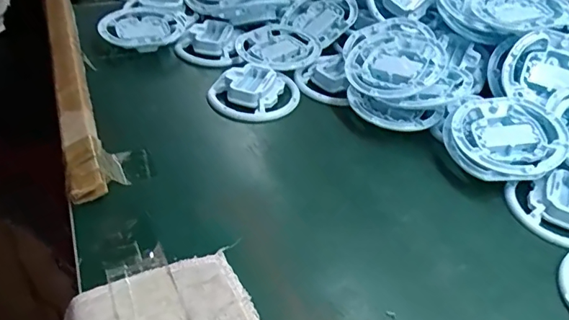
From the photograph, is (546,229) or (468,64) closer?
(546,229)

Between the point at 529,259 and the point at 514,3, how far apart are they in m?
0.346

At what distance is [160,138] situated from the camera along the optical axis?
52.6 centimetres

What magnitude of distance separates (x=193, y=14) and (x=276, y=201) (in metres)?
0.397

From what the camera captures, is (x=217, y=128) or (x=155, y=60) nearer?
(x=217, y=128)

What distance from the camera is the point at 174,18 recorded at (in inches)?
27.56

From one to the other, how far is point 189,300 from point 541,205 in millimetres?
325

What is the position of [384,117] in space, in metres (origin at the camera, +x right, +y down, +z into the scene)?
(0.110, -0.046, 0.547)

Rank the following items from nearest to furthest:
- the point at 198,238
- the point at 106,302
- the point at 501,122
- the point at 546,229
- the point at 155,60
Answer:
the point at 106,302, the point at 198,238, the point at 546,229, the point at 501,122, the point at 155,60

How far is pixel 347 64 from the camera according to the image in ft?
1.872

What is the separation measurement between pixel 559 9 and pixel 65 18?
62.0 cm

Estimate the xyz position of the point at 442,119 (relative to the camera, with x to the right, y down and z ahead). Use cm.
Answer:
(17.1, -4.4, 54.2)

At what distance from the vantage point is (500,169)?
472 millimetres

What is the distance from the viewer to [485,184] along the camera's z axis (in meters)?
0.492

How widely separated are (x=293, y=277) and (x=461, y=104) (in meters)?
0.270

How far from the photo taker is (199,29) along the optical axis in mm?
694

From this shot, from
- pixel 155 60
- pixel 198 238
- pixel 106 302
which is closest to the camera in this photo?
pixel 106 302

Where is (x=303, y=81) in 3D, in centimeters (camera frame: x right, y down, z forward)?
(2.4, -9.6, 61.7)

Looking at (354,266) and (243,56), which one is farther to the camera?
(243,56)

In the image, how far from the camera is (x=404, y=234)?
43.5 centimetres

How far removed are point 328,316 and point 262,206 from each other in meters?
0.122

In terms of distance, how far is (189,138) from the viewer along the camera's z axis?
1.701 ft

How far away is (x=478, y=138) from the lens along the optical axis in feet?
1.625
